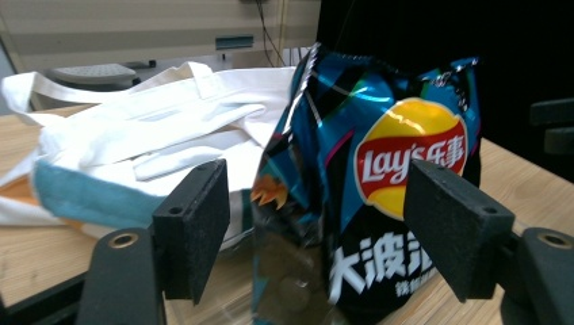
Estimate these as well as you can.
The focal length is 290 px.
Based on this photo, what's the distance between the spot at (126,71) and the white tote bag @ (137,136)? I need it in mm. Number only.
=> 1636
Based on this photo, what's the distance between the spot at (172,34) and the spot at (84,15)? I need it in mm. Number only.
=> 336
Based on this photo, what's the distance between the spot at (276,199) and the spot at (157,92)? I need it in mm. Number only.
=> 281
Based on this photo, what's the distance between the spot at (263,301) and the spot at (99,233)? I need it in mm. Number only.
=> 163
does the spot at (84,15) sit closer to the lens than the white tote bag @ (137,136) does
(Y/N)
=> N
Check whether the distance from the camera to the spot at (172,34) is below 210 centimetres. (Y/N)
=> Y
